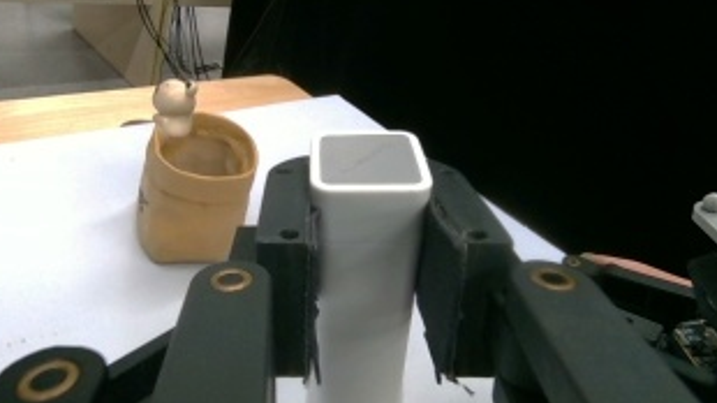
Prompt: Does a 1.2 inches opening suffice to grasp the tan pot across its width?
Response: Nope

Prompt: real length of the tan pot?
Response: About 3.9 inches

Prompt: what is distance of the tan pot to the camera
Response: About 11.5 inches

